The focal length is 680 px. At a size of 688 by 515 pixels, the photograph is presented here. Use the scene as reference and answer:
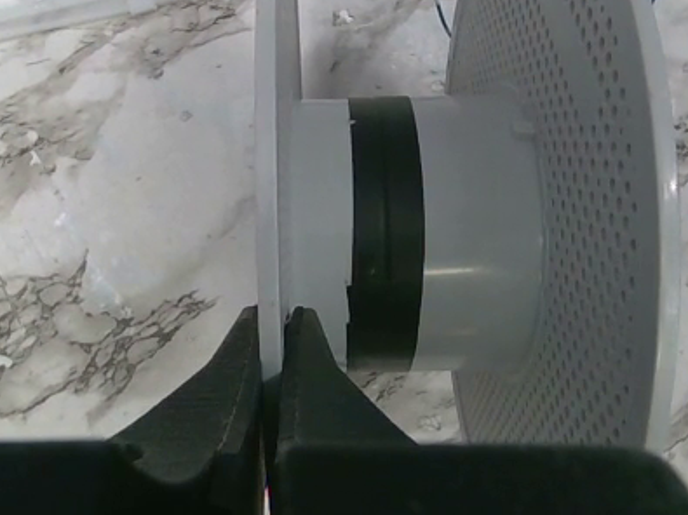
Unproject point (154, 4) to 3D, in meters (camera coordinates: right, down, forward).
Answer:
(-0.081, -0.107, 0.282)

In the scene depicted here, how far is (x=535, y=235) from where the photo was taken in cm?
16.1

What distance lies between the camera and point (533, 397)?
16.5cm

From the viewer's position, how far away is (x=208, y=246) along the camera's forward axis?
0.298m

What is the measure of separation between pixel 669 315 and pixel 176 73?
0.235 meters

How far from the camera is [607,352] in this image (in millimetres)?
130

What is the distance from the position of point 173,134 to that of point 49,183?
56 mm

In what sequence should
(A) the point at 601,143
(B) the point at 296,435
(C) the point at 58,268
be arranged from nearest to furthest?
1. (B) the point at 296,435
2. (A) the point at 601,143
3. (C) the point at 58,268

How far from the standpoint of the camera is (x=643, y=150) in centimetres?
11.4

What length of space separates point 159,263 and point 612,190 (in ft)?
0.698

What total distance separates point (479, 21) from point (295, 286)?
0.323 feet

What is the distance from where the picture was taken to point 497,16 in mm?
183

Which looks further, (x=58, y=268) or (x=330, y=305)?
(x=58, y=268)

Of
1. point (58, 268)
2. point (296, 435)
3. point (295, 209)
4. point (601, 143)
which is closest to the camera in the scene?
point (296, 435)

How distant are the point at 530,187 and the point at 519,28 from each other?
0.131 ft

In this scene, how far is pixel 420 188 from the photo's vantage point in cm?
16.5

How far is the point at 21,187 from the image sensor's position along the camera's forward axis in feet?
0.917

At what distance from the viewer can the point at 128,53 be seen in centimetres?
28.5

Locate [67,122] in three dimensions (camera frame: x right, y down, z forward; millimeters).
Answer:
(-117, -57, 281)

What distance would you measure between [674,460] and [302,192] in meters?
0.291

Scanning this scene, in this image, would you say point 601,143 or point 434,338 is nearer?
point 601,143

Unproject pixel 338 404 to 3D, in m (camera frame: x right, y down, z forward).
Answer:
(-0.001, 0.019, 0.091)
